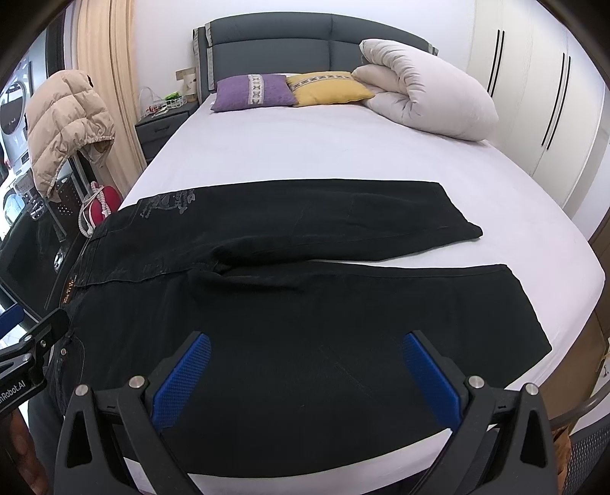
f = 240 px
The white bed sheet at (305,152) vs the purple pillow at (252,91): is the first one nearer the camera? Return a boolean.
True
